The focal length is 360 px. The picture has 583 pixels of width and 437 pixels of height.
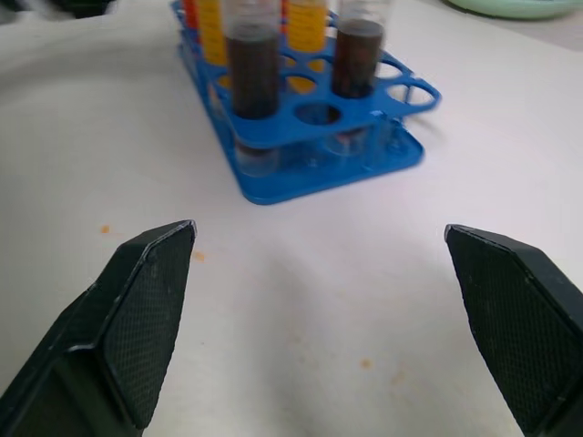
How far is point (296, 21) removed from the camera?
242 millimetres

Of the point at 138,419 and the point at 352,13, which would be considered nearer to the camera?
the point at 138,419

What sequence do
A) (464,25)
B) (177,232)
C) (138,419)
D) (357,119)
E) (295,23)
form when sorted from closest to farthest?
(138,419), (177,232), (357,119), (295,23), (464,25)

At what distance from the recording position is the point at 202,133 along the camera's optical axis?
0.880ft

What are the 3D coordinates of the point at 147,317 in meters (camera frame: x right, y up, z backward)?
(-0.027, -0.019, -0.069)

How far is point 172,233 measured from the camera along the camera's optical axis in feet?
0.277

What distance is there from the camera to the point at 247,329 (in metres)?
0.163

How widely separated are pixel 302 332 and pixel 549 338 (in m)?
0.111

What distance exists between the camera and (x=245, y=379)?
14.9 cm

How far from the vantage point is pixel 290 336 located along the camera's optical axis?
0.161m

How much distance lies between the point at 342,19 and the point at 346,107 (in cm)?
4.5

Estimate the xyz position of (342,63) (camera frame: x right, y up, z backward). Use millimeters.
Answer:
(32, 87, -199)

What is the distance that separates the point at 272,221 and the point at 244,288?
0.155 feet

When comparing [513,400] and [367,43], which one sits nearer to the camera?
[513,400]

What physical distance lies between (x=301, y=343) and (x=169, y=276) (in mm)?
94

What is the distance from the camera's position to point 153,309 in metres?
0.072

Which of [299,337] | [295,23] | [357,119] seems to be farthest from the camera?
[295,23]

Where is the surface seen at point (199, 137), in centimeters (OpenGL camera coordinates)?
(-6.3, 6.0, -26.5)

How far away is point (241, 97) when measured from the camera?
188 mm

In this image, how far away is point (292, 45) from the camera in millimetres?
252

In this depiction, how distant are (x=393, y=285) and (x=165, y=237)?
0.415 feet

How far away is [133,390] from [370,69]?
0.192m

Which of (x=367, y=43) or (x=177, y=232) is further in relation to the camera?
(x=367, y=43)
